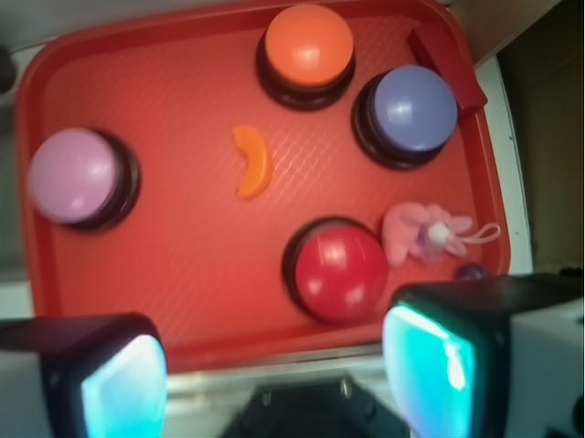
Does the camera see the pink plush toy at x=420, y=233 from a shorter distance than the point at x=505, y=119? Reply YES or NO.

YES

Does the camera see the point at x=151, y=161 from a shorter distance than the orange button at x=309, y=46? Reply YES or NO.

NO

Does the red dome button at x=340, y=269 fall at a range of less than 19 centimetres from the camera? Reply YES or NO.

NO

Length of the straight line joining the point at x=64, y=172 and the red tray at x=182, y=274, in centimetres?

12.7 centimetres

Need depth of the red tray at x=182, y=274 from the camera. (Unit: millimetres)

267 millimetres

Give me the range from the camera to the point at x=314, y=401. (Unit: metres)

0.242 metres

